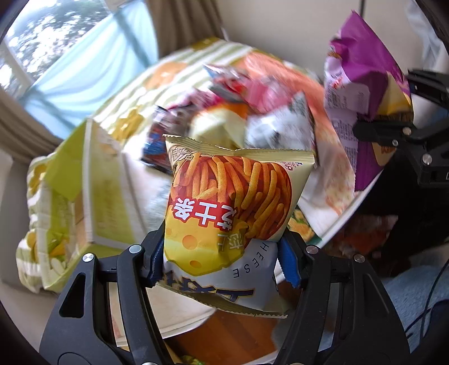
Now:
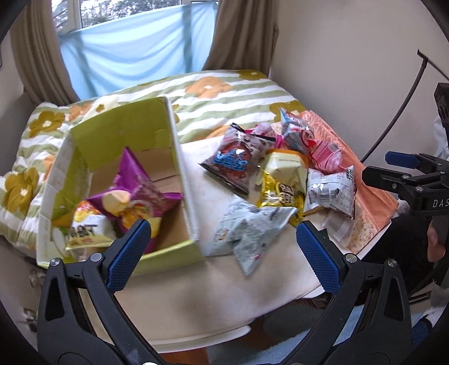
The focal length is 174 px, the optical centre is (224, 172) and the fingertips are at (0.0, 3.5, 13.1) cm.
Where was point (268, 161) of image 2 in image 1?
[191, 130]
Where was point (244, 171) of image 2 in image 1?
[165, 152]
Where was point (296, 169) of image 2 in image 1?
[222, 127]
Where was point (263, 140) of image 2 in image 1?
[180, 111]
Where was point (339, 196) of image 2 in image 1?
[284, 141]
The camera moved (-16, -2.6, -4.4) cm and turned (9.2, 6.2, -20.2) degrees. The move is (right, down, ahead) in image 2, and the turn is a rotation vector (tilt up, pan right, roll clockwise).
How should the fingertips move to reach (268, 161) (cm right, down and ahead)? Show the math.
In image 1: (191, 130)
Lens distortion: small
Corrected for the turn = (191, 130) rotated by (-9.2, -6.2, 20.2) degrees = (184, 146)
Shift in x = 184 − 268 = -84 px
Pixels from centre = 184 − 224 = -40 px
Depth = (focal length × move right − pixels from centre × move ahead) / shift = (174 × (-16) − (-40) × (-4.4)) / (-84) = (-2784 − 176) / (-84) = -2960 / (-84) = 35.2 cm
Right of the camera ≈ 9.1 cm
Down from the camera ≈ -2.3 cm
From the fingertips = (right, down, depth) − fingertips = (9.1, -2.3, 35.2) − (0.0, 3.5, 13.1) = (9.1, -5.8, 22.1) cm
Between the fingers? no
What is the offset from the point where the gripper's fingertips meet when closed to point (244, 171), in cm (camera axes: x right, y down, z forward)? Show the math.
In image 1: (165, 152)
Lens distortion: small
Corrected for the turn = (165, 152) rotated by (-9.2, -6.2, 20.2) degrees = (151, 156)
Shift in x = 151 − 244 = -93 px
Pixels from centre = 151 − 224 = -73 px
Depth = (focal length × move right − pixels from centre × move ahead) / shift = (174 × (-16) − (-73) × (-4.4)) / (-93) = (-2784 − 321.2) / (-93) = -3105.2 / (-93) = 33.4 cm
Right of the camera = (x − centre x) × depth / focal length = (244 − 224) × 33.4 / 174 = 3.8 cm
Down from the camera = (y − centre y) × depth / focal length = (171 − 172) × 33.4 / 174 = -0.2 cm
From the fingertips = (right, down, depth) − fingertips = (3.8, -0.2, 33.4) − (0.0, 3.5, 13.1) = (3.8, -3.7, 20.3) cm
Between the fingers? no
